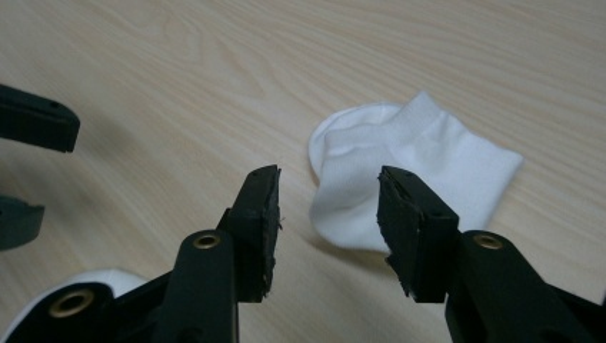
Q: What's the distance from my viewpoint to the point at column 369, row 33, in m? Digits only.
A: 0.228
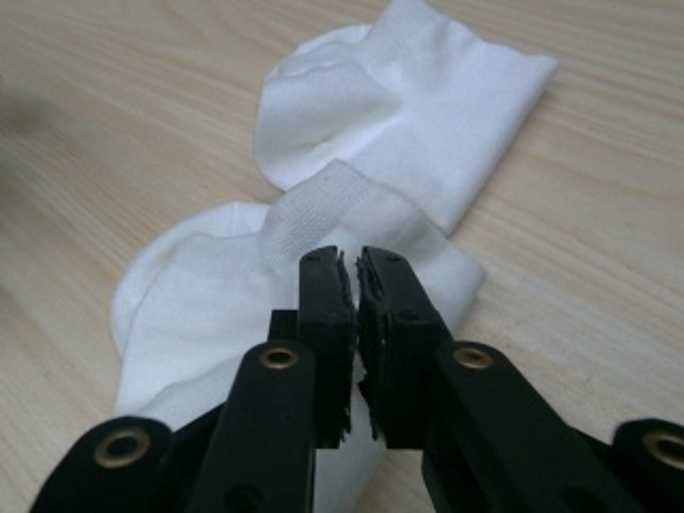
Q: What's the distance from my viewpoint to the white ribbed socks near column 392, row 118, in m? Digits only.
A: 0.161
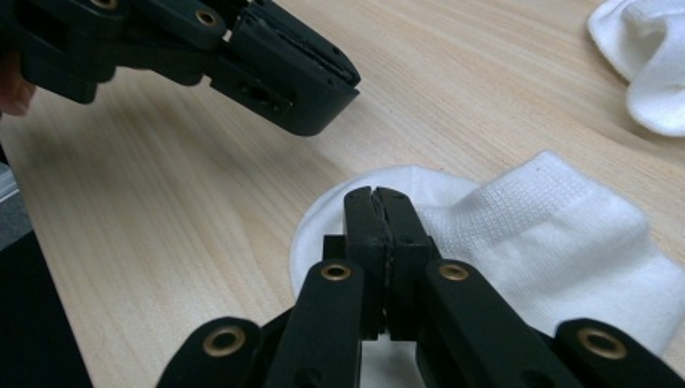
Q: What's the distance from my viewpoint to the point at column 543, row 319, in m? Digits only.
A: 0.079
